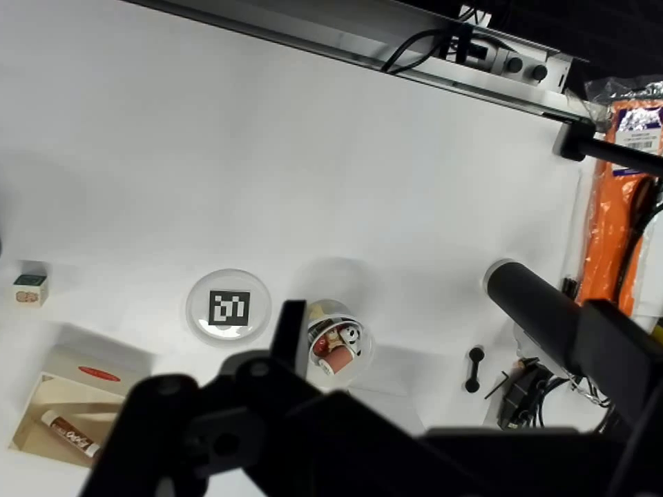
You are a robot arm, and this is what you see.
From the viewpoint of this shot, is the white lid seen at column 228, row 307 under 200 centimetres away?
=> Yep
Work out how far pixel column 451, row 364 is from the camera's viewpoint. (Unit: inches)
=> 33.0 inches
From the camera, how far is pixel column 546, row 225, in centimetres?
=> 77.4 centimetres
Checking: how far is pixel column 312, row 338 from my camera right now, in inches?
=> 27.7 inches
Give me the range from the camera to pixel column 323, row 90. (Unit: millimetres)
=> 642 millimetres
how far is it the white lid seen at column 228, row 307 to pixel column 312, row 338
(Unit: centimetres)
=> 12.8 centimetres
